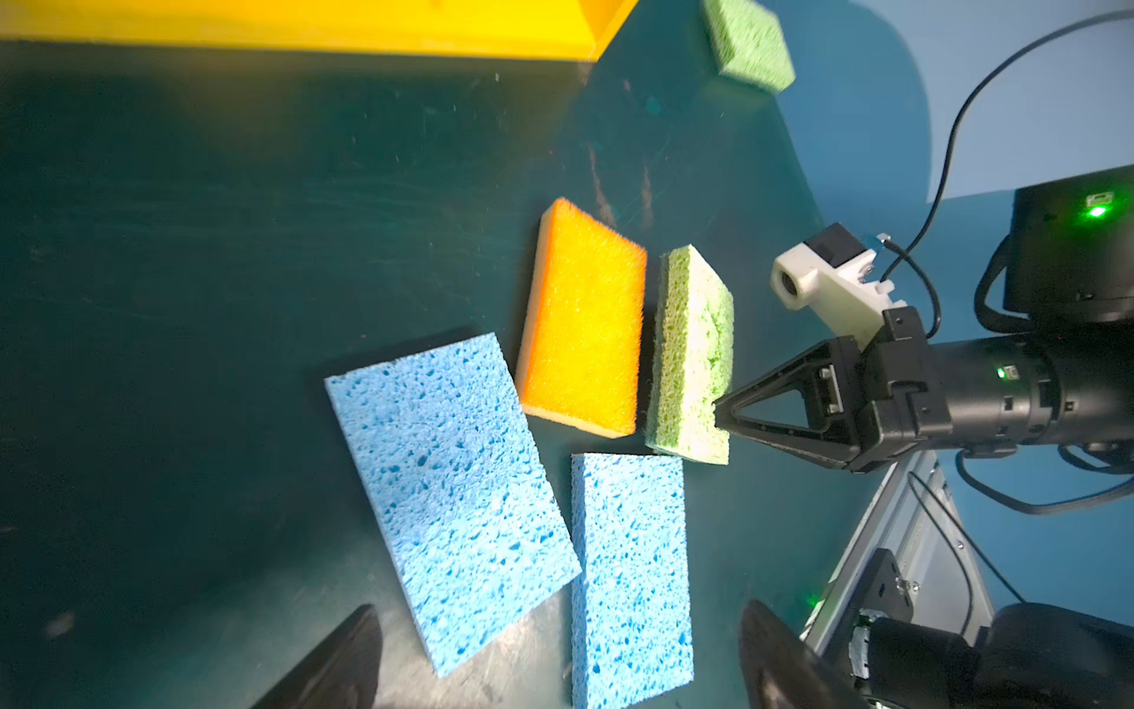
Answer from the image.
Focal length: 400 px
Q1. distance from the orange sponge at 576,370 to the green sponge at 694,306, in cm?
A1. 9.7 cm.

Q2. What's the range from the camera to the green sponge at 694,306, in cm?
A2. 25.5 cm.

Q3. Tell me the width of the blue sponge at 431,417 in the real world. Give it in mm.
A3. 74 mm.

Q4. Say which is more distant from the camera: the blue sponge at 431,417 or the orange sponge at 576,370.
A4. The orange sponge.

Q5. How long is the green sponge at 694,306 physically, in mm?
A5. 126 mm.

